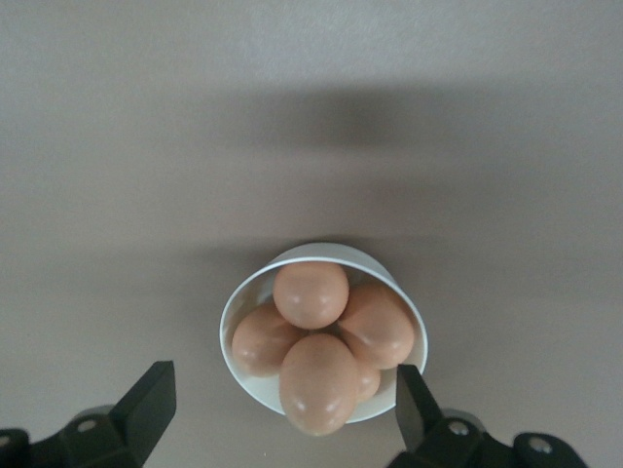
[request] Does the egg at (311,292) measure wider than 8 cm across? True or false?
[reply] False.
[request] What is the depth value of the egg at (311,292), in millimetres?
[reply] 194 mm from the camera.
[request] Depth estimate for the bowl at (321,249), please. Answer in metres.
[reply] 0.220 m.
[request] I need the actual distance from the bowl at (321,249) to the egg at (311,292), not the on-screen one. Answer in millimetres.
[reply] My estimate is 34 mm.
